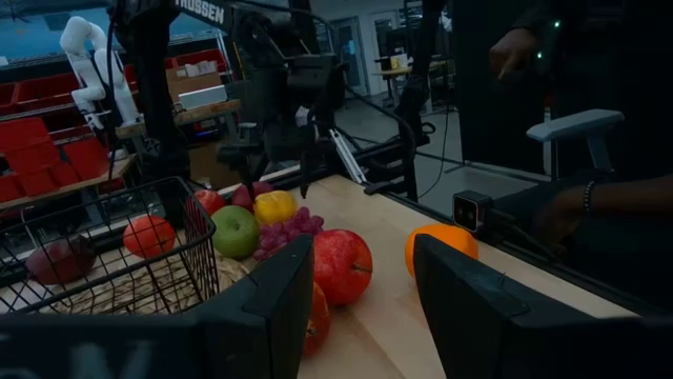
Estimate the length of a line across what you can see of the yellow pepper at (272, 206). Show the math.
Actual size ~ 6.6 cm
Opposite edges: (254, 211), (294, 202)
Size in pixels = sqrt((294 - 254)**2 + (211 - 202)**2) = 41 px
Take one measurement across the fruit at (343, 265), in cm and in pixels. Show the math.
Actual size ~ 8.0 cm
Opposite edges: (343, 230), (343, 304)
Size in pixels = 304 - 230 = 74 px
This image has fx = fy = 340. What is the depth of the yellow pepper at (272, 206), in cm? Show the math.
Depth = focal length * actual size / size in pixels = 340 * 6.6 / 41 = 54.7 cm
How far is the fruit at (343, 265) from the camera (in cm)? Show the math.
Depth = focal length * actual size / size in pixels = 340 * 8.0 / 74 = 36.8 cm
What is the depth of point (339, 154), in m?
0.800
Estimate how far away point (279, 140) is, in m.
0.479
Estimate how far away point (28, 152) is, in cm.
190.1
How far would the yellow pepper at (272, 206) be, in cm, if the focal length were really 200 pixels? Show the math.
Depth = focal length * actual size / size in pixels = 200 * 6.6 / 41 = 32.2 cm
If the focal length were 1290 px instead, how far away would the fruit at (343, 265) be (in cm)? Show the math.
Depth = focal length * actual size / size in pixels = 1290 * 8.0 / 74 = 139.5 cm
